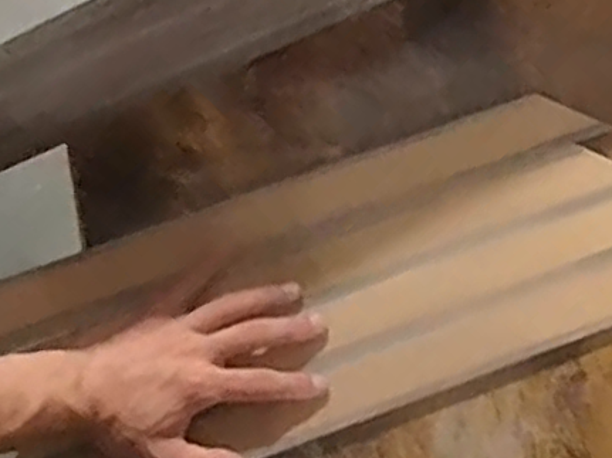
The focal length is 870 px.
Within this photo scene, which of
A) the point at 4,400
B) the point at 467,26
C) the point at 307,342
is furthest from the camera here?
the point at 467,26

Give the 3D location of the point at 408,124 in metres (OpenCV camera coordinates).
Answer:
(0.078, -0.080, 0.660)

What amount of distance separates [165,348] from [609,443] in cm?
31.5

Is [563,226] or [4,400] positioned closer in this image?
[4,400]

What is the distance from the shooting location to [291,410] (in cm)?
59.1

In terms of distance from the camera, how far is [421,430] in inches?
23.51

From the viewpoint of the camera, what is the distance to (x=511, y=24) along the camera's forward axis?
670 mm

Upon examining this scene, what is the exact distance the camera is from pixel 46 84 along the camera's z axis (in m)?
0.549

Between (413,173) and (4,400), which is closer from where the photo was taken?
(4,400)

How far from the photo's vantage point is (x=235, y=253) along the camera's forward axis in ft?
2.038

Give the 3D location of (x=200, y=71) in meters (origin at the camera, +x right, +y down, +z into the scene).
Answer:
(-0.075, -0.113, 0.635)

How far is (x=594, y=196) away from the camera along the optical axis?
25.01 inches

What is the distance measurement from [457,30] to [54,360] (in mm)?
381

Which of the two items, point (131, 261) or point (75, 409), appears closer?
point (75, 409)

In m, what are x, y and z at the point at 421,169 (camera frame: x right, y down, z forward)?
(0.085, -0.044, 0.636)

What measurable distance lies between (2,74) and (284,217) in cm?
21.2

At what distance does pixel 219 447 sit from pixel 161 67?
10.22 inches

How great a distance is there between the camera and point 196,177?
646 millimetres

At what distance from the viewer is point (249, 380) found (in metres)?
0.582

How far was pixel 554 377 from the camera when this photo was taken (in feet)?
1.975

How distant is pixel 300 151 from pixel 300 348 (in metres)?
0.149

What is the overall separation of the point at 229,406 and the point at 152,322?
0.077 metres

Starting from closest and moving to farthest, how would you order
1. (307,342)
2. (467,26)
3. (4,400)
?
(4,400) < (307,342) < (467,26)
